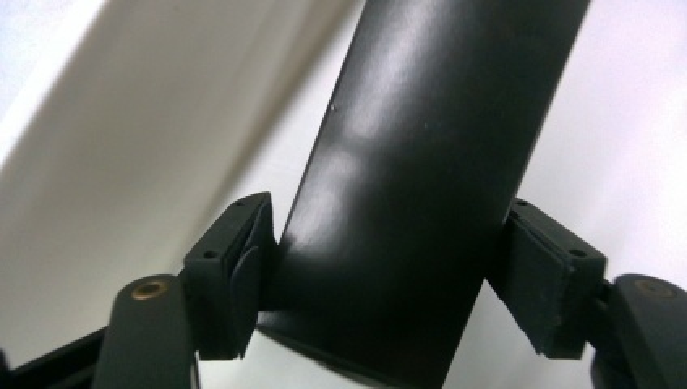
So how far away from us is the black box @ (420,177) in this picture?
about 3.1 in
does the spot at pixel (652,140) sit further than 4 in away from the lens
yep
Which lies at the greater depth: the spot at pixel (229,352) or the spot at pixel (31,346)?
the spot at pixel (31,346)
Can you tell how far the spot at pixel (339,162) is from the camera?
about 3.2 in
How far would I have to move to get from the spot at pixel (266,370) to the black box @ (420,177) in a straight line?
about 4.3 in
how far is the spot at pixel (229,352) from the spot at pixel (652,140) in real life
about 6.2 in
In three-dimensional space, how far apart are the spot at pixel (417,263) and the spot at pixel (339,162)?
about 1.1 in
